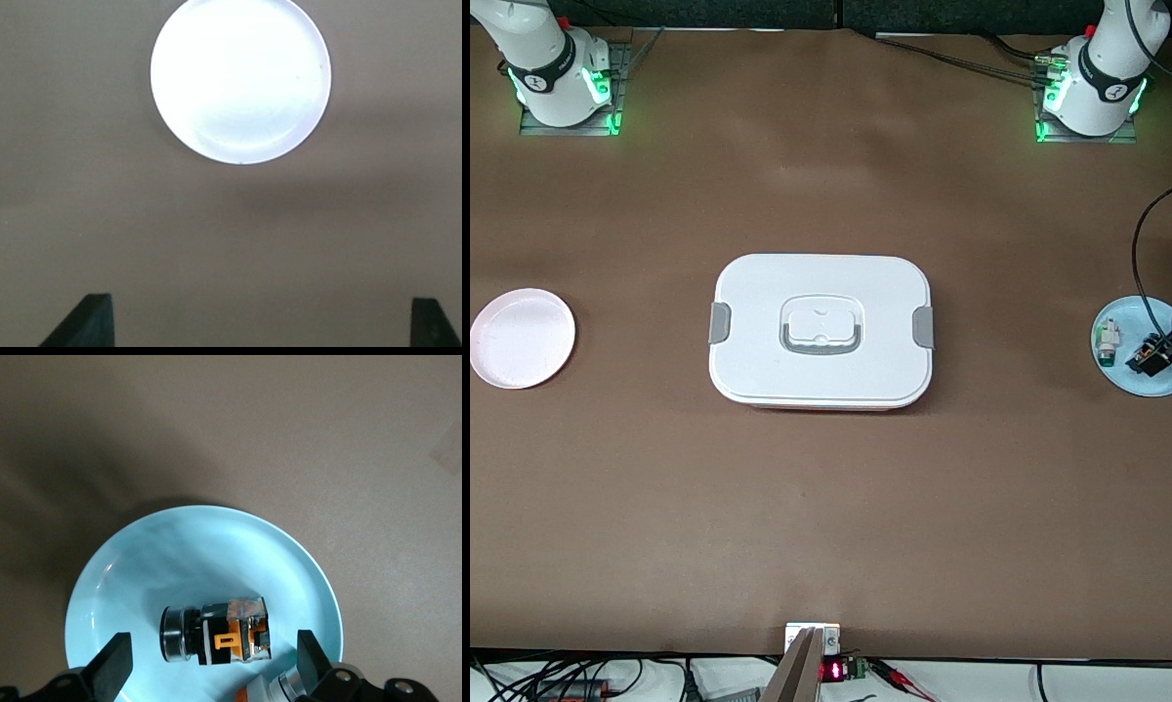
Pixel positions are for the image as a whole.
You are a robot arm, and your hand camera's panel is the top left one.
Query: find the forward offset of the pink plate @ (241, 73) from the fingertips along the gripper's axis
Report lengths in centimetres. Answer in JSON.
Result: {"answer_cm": 38.3}
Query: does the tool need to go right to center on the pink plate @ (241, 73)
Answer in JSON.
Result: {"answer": false}
